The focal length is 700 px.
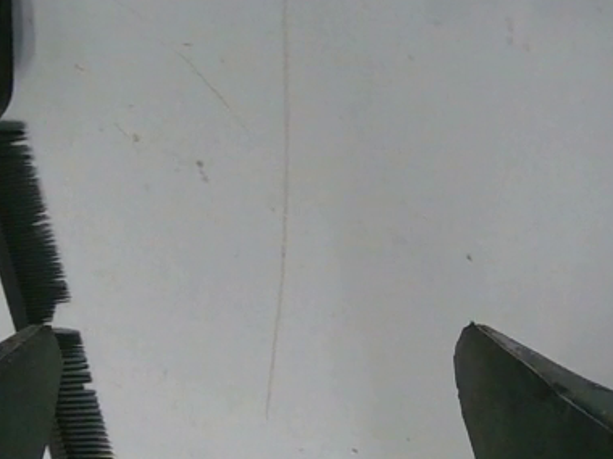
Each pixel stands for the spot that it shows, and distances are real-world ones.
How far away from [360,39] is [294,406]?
12.9 cm

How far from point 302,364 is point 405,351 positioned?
0.037 m

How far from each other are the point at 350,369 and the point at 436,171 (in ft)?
0.245

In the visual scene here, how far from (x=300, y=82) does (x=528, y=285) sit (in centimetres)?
9.7

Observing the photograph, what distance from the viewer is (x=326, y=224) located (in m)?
0.232

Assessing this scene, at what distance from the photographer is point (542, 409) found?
106 millimetres

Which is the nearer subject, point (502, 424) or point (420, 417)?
point (502, 424)

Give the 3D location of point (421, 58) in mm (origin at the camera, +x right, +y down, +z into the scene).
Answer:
(34, -51, 215)

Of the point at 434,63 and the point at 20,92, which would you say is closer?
the point at 434,63

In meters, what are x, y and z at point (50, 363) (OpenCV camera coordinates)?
(-0.053, 0.028, 0.140)

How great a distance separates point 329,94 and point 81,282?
117 millimetres

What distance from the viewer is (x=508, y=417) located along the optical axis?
0.120 metres

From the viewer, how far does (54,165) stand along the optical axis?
249 mm

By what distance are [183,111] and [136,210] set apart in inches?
1.57

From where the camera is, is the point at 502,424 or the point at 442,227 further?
the point at 442,227

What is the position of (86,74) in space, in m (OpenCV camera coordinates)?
(-0.077, -0.054, 0.239)

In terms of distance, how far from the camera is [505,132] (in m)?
0.214

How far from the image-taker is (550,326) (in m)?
0.224

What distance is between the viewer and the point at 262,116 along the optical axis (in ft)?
0.752

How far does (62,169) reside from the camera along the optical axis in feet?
0.817

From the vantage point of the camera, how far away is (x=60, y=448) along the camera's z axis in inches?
10.88

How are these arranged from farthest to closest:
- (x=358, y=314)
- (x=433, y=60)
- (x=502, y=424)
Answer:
(x=358, y=314), (x=433, y=60), (x=502, y=424)

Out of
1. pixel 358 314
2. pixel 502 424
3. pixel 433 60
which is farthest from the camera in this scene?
pixel 358 314
